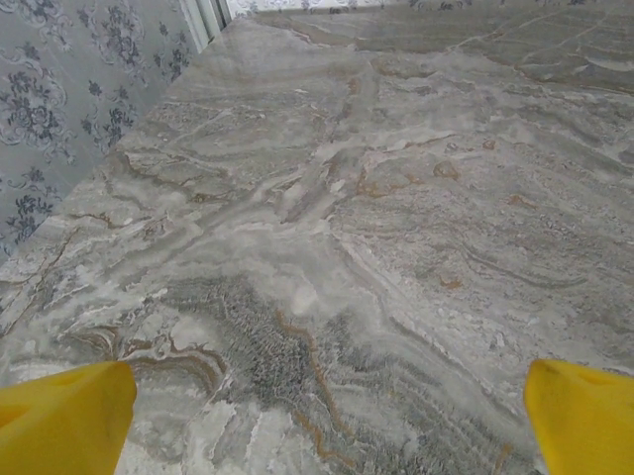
Q1. For this image, is pixel <280, 145> less than 14 cm away from the camera? True or false?
A1. false

Q2. For this image, is pixel <335, 243> less than 10 cm away from the camera? True or false?
A2. false

Q3. For this image, is pixel <351, 113> less than 40 cm away from the camera? True or false?
A3. true

Q4. For this image, is pixel <479, 434> less than 9.6 cm away from the camera? True or false?
A4. false

